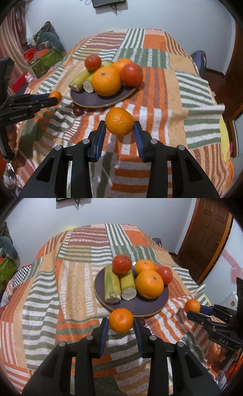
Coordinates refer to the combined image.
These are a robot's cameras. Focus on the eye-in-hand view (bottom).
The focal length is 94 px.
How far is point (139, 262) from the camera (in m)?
0.242
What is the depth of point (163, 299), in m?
0.212
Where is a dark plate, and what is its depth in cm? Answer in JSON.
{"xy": [136, 305], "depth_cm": 20.3}
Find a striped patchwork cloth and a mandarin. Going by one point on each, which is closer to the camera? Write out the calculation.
Striped patchwork cloth: at (45, 295), depth: about 19.3 cm
Mandarin: at (121, 320), depth: about 11.2 cm
Comparison: 11.2 < 19.3
Closer: mandarin
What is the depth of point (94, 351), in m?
0.065
